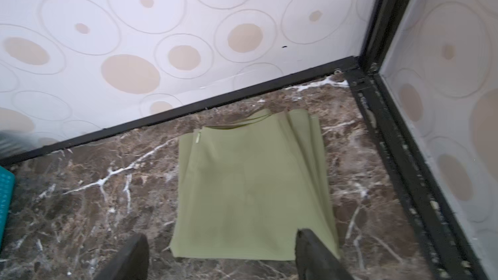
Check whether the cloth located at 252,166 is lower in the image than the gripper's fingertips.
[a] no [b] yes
a
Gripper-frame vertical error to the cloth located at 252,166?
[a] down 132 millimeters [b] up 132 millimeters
a
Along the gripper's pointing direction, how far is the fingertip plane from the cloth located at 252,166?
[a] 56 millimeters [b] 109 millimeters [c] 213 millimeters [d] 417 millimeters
c
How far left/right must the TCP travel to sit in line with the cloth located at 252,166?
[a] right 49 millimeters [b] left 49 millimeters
a
